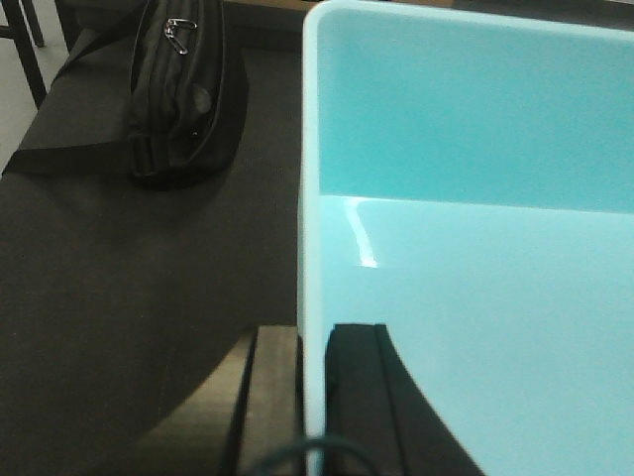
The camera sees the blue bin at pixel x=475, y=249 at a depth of 232 mm.
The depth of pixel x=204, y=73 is 605 mm.
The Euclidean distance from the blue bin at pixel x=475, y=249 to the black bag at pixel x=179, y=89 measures 448 mm.
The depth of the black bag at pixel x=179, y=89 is 580 mm.
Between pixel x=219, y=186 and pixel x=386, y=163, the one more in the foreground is pixel x=386, y=163.
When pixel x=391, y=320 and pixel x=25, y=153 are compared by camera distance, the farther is pixel x=25, y=153.
